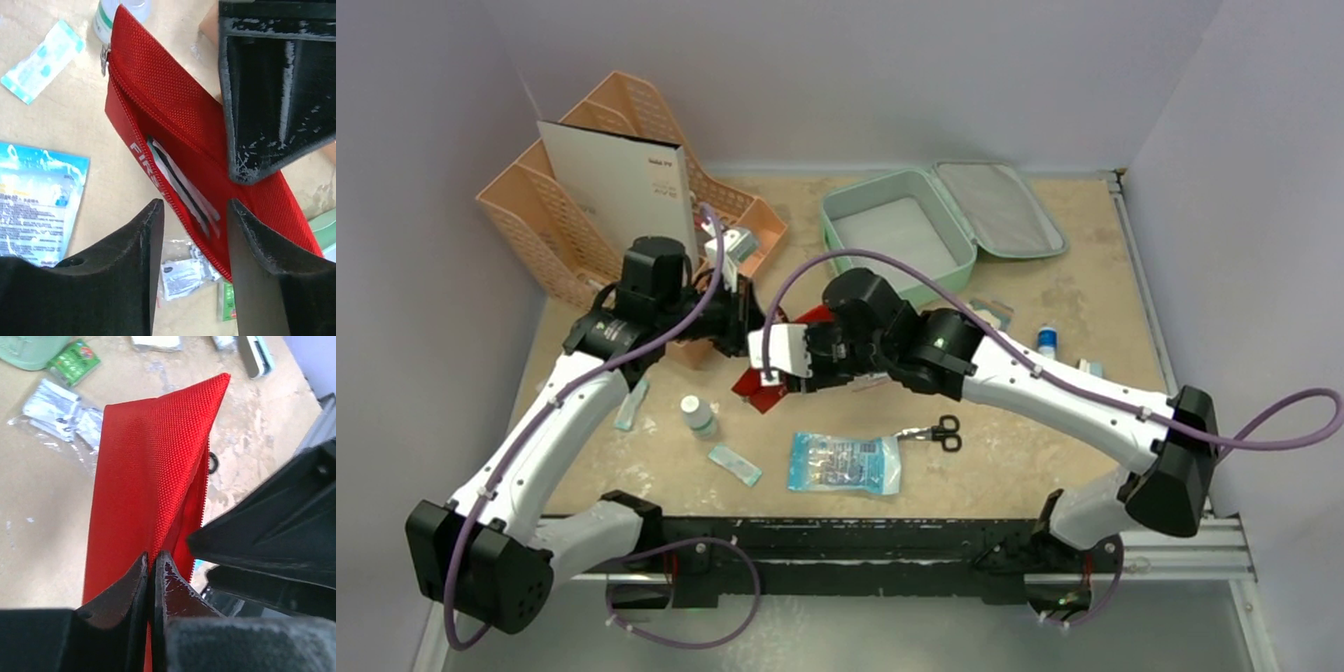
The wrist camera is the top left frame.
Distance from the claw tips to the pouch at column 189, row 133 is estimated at 3 cm.
